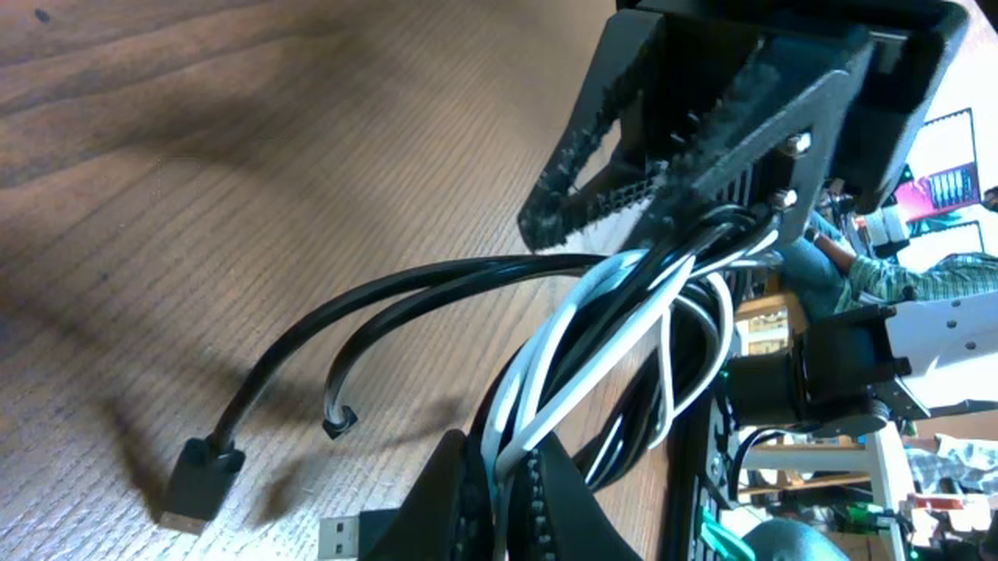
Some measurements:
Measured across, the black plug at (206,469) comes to 1.6 centimetres.
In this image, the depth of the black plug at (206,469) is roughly 14.2 centimetres.
